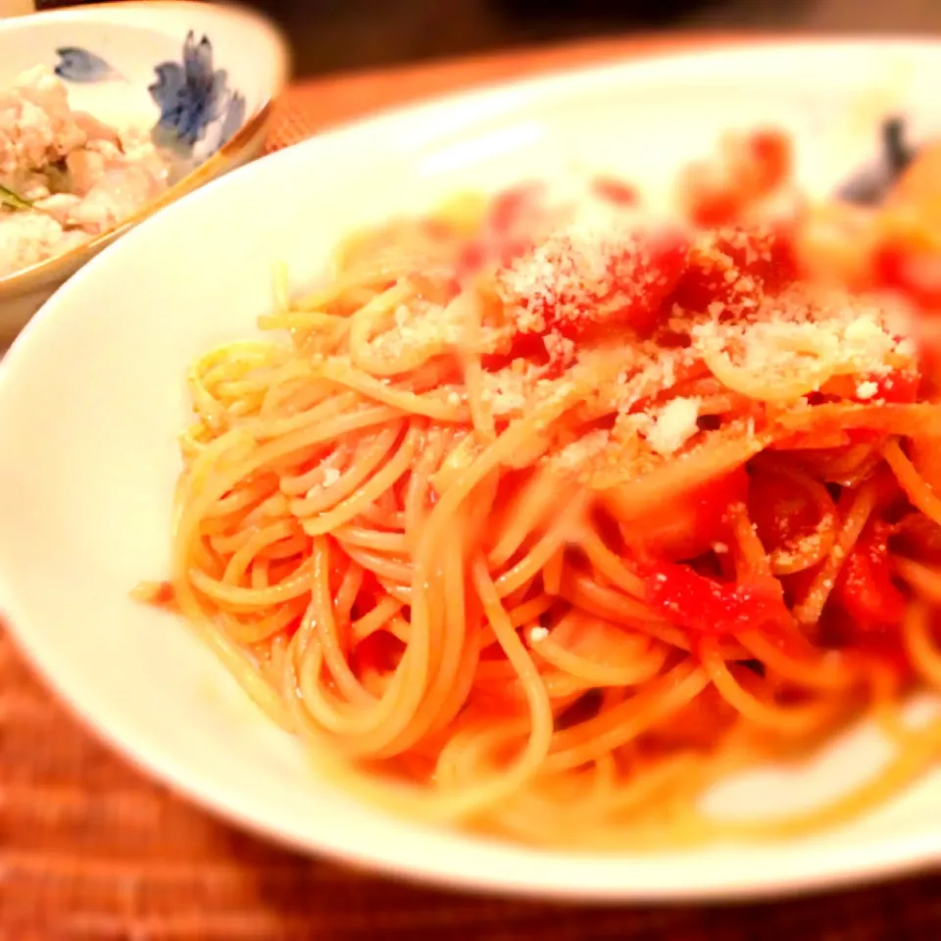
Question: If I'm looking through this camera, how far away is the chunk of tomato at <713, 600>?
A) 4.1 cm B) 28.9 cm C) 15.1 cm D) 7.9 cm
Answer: B) 28.9 cm

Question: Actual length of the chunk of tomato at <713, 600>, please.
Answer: 2.5 cm.

